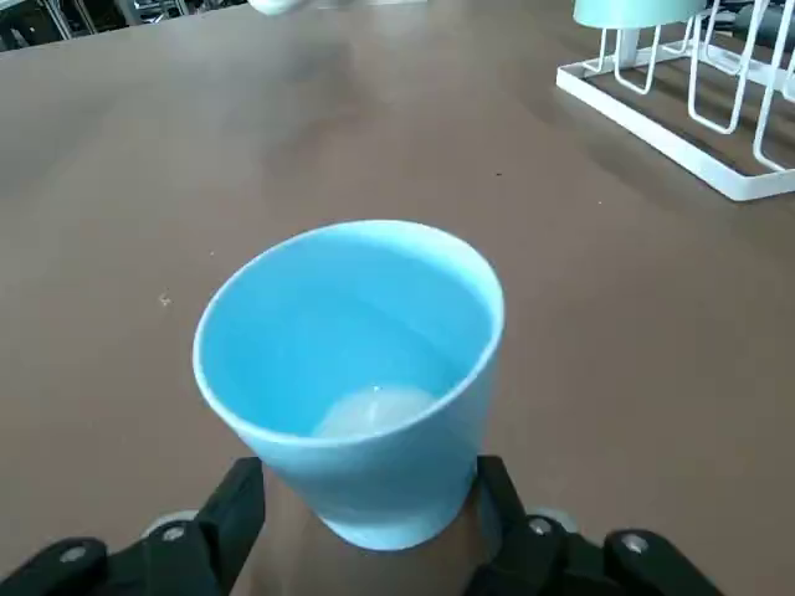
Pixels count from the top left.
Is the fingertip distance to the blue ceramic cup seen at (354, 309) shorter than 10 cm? Yes.
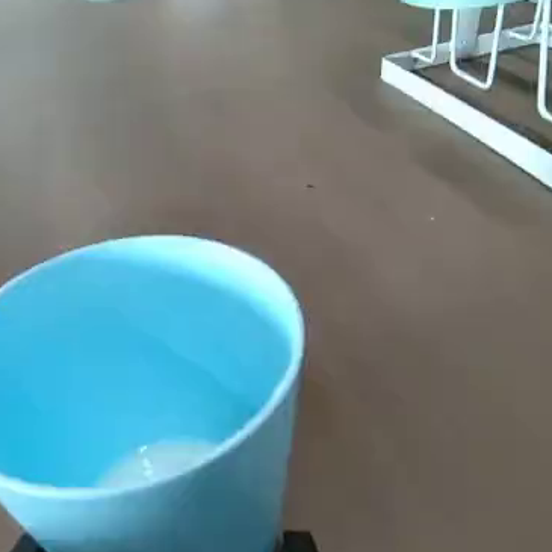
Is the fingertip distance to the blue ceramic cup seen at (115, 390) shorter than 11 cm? Yes.
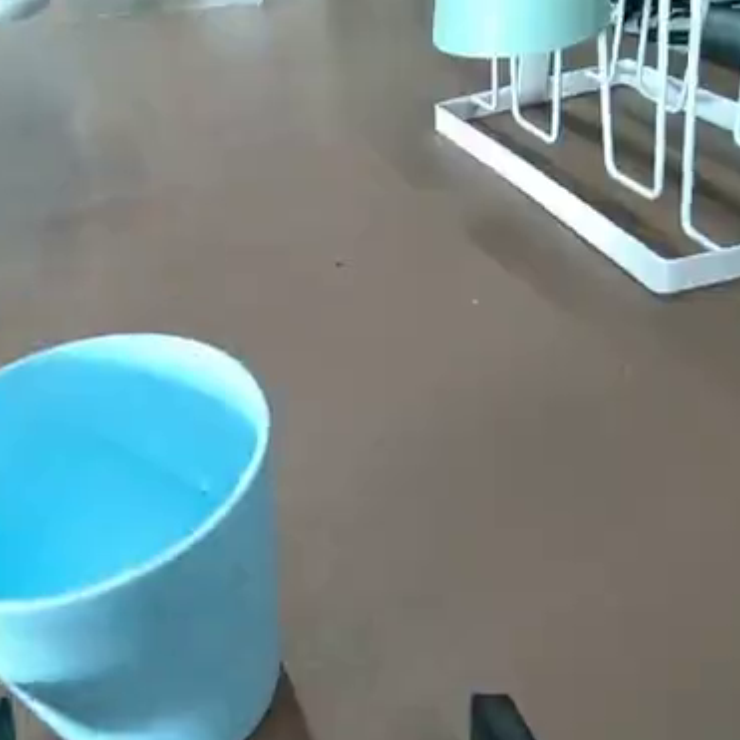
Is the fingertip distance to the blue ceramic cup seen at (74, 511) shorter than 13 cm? Yes.
